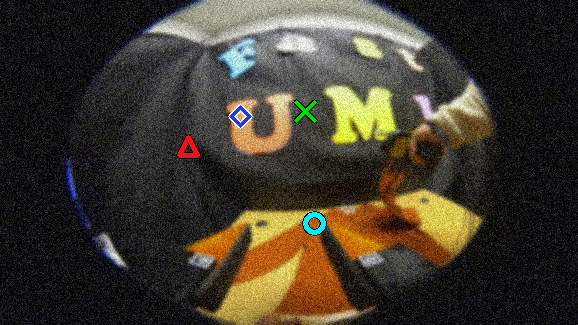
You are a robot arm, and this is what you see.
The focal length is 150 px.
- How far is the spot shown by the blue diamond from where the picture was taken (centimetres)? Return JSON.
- {"answer_cm": 64.4}
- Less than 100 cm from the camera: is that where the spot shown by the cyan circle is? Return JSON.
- {"answer": true}
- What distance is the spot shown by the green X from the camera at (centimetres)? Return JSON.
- {"answer_cm": 60.7}
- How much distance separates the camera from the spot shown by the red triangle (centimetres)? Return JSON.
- {"answer_cm": 64.7}
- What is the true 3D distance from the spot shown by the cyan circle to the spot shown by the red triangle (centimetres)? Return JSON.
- {"answer_cm": 76.2}
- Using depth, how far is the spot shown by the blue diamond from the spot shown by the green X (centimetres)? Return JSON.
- {"answer_cm": 31.5}
